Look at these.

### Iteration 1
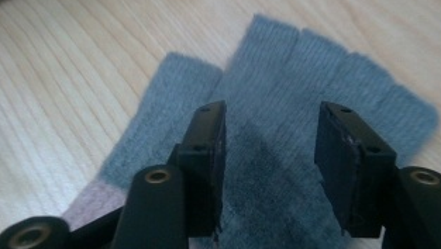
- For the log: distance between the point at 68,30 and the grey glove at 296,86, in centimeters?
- 12.2cm
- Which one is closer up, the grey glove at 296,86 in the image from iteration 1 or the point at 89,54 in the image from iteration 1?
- The grey glove at 296,86 in the image from iteration 1
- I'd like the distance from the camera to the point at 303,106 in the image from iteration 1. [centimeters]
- 11.0cm

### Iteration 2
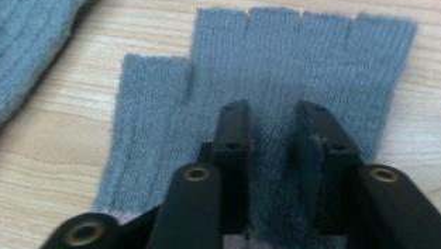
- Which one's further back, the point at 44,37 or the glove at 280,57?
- The point at 44,37
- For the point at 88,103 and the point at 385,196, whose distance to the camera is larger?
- The point at 88,103
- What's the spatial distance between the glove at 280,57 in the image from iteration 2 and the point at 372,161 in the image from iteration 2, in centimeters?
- 4.7cm
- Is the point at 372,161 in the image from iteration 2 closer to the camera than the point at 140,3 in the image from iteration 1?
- Yes

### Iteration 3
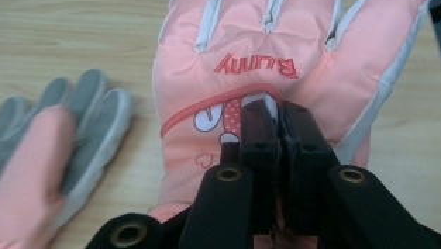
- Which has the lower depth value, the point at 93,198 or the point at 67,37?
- The point at 93,198
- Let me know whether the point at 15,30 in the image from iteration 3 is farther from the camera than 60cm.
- No
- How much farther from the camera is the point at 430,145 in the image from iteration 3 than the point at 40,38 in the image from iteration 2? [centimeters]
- 8.4cm
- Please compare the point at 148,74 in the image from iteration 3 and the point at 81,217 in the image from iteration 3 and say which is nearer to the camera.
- The point at 81,217 in the image from iteration 3
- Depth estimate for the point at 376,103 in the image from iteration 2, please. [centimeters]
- 9.4cm
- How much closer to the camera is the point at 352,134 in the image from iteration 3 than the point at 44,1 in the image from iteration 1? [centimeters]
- 5.6cm
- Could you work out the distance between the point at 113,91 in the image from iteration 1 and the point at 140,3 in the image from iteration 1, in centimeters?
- 5.4cm
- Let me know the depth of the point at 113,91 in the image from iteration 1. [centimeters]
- 14.5cm
